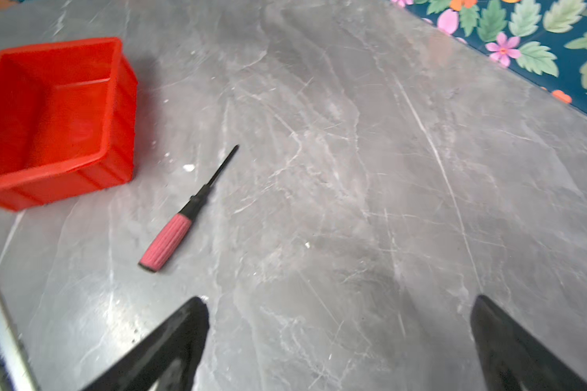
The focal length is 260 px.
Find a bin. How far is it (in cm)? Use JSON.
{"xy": [48, 114], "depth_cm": 37.0}
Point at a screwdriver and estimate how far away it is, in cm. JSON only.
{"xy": [186, 211], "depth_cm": 31.0}
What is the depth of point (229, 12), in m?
0.553
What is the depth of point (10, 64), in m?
0.337
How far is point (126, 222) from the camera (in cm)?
31.0
